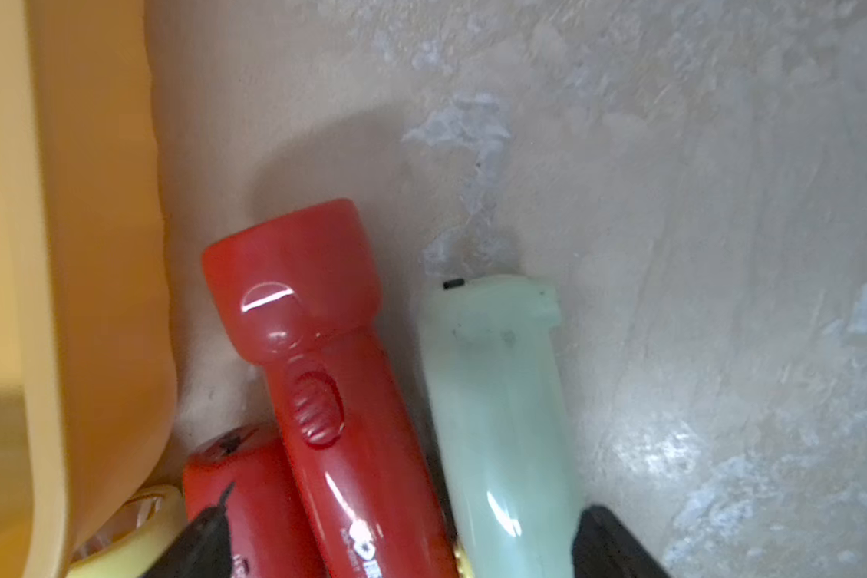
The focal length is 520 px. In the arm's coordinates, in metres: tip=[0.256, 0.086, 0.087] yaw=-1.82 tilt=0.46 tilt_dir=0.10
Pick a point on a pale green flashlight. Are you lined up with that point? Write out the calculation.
Pale green flashlight: pixel (507, 449)
Spot straight below the gripper: (436, 444)
Offset right in the image ≈ 0.019 m
Offset up in the image ≈ 0.002 m
Image right, in the arm's axes = (cos(yaw), sin(yaw)) = (cos(-1.82), sin(-1.82)) = (-0.247, -0.969)
Image up, in the arm's axes = (-sin(yaw), cos(yaw)) = (0.969, -0.247)
Move = offset right × image right + offset up × image up = 0.019 × (-0.247, -0.969) + 0.002 × (0.969, -0.247) = (-0.003, -0.019) m
Goal = tip + move = (0.256, 0.086) + (-0.003, -0.019) = (0.253, 0.067) m
Length of the move = √((-0.003)² + (-0.019)²) = 0.019 m
Lined up (within 0.02 m)? 0.019 < 0.02, so yes
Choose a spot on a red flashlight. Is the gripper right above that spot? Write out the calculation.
Red flashlight: pixel (339, 417)
Spot straight below the gripper: (436, 444)
Offset right in the image ≈ -0.025 m
Offset up in the image ≈ 0.009 m
Image right, in the arm's axes = (cos(yaw), sin(yaw)) = (cos(-1.82), sin(-1.82)) = (-0.247, -0.969)
Image up, in the arm's axes = (-sin(yaw), cos(yaw)) = (0.969, -0.247)
Move = offset right × image right + offset up × image up = -0.025 × (-0.247, -0.969) + 0.009 × (0.969, -0.247) = (0.015, 0.022) m
Goal = tip + move = (0.256, 0.086) + (0.015, 0.022) = (0.271, 0.108) m
Length of the move = √(0.015² + 0.022²) = 0.027 m
Lined up (within 0.02 m)? 0.027 ≥ 0.02, so no
